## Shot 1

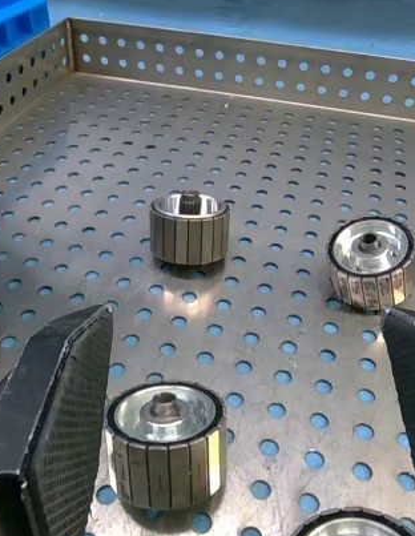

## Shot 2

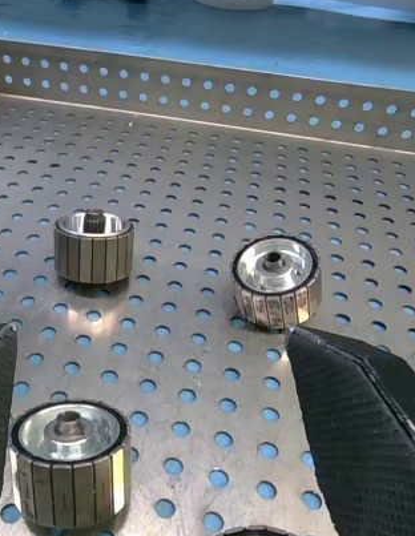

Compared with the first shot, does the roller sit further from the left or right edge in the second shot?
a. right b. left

a. right

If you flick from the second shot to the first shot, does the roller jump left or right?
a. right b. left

a. right

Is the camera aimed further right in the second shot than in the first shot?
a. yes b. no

a. yes

